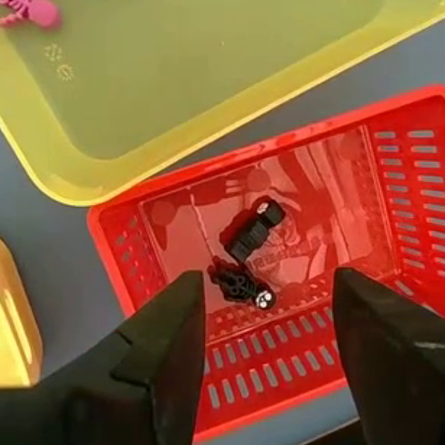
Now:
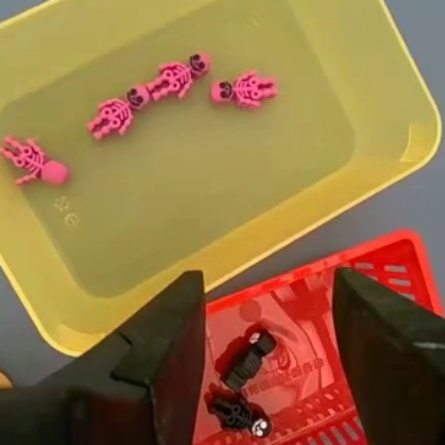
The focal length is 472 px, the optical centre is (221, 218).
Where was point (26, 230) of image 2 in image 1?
[13, 76]
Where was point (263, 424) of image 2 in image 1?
[268, 295]
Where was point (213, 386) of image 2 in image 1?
[216, 259]
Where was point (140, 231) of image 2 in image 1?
[141, 87]
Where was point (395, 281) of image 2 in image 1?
[418, 148]
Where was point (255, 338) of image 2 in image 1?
[262, 209]
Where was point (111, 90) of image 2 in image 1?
out of view
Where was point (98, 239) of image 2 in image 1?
[95, 94]
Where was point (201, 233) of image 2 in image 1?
[208, 92]
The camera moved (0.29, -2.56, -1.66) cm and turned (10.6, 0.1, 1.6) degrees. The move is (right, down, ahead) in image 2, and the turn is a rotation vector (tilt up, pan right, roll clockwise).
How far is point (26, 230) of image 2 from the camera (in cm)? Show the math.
In image 1: (13, 76)
Lens distortion: small
Corrected for the turn = (13, 76) rotated by (-10.6, -0.1, -1.6) degrees = (17, 173)
Shift in y = 173 - 230 = -57 px
Pixels from centre = 173 - 218 = -45 px
Depth = (focal length · move down - pixels from centre · move ahead) / shift = (472 · (-2.56) - (-45) · (-1.66)) / (-57) = (-1208.32 - 74.7) / (-57) = -1283.02 / (-57) = 22.5 cm
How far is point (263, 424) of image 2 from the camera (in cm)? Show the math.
In image 1: (268, 295)
Lens distortion: small
Corrected for the turn = (268, 295) rotated by (-10.6, -0.1, -1.6) degrees = (273, 387)
Shift in y = 387 - 424 = -37 px
Pixels from centre = 387 - 218 = 169 px
Depth = (focal length · move down - pixels from centre · move ahead) / shift = (472 · (-2.56) - 169 · (-1.66)) / (-37) = (-1208.32 - (-280.54)) / (-37) = -927.78 / (-37) = 25.1 cm
